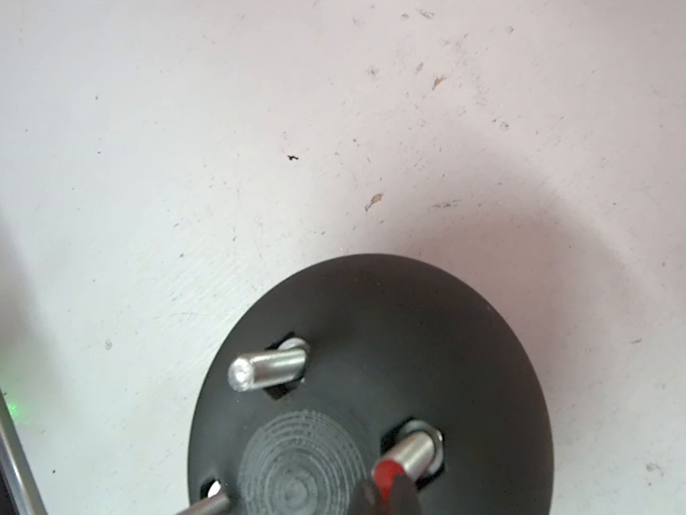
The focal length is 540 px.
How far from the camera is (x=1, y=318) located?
343 millimetres

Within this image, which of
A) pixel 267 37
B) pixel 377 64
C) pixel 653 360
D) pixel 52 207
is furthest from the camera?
pixel 52 207

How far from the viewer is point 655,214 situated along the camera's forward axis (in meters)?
0.219

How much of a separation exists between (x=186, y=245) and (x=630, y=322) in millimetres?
223

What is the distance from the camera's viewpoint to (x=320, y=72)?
0.283 m

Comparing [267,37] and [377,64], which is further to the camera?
[267,37]

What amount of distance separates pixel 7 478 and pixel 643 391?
12.82 inches

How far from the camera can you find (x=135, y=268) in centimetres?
31.1

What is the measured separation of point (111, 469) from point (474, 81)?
0.863 feet

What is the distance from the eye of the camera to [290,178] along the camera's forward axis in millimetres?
282

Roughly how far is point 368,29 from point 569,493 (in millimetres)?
225

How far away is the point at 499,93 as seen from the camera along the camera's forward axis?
0.812 feet

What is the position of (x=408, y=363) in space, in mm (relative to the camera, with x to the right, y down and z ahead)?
(18, 25, 142)

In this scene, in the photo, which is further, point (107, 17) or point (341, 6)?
point (107, 17)

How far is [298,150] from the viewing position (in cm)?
28.2

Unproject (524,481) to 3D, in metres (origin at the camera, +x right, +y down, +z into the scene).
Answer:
(0.050, 0.056, 0.148)

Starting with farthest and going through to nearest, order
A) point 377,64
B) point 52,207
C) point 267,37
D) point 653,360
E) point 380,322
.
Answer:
1. point 52,207
2. point 267,37
3. point 377,64
4. point 653,360
5. point 380,322

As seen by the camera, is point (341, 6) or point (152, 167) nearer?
point (341, 6)

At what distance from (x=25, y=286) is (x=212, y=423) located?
0.239 meters

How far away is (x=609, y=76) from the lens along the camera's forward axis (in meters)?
0.230

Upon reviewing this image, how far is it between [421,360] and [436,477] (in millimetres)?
26

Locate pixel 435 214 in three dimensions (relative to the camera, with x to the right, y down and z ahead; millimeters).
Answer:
(45, -20, 253)

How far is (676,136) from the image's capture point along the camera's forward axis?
0.219 metres
